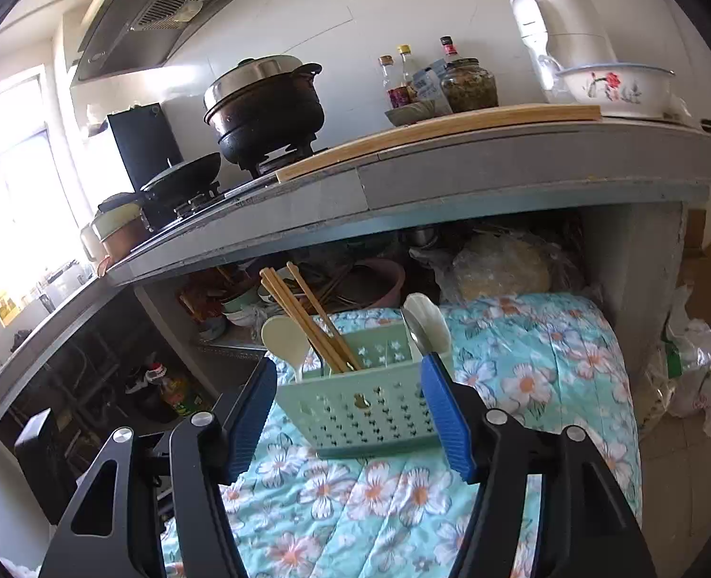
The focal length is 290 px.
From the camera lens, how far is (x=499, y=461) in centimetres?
6.2

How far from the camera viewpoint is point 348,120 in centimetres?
82.9

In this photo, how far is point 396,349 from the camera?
0.308 metres

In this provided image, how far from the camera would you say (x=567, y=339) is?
13.04 inches

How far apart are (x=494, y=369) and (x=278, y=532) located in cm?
34.1

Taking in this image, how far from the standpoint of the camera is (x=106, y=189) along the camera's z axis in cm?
99.2

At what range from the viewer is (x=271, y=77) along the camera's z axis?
482 mm

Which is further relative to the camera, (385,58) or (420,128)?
(385,58)

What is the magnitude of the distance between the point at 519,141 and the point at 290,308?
30.8 centimetres

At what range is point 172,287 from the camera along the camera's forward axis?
39.12 inches

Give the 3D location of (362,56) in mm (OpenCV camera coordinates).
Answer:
(27, -712, 685)

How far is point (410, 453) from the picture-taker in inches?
11.61

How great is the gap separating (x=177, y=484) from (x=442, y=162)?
13.66 inches

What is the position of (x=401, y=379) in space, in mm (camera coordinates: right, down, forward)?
(41, 80, 248)

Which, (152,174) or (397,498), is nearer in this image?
(397,498)

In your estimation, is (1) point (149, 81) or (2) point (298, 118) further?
(1) point (149, 81)

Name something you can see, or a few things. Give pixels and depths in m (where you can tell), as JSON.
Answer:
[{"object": "mint green perforated caddy", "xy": [369, 403], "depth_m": 0.270}, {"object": "flowered bowl", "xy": [616, 90]}, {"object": "cutting board", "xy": [445, 128], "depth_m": 0.289}, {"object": "white spoon", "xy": [284, 341], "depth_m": 0.331}]

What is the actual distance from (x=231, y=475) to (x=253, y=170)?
2.200 feet
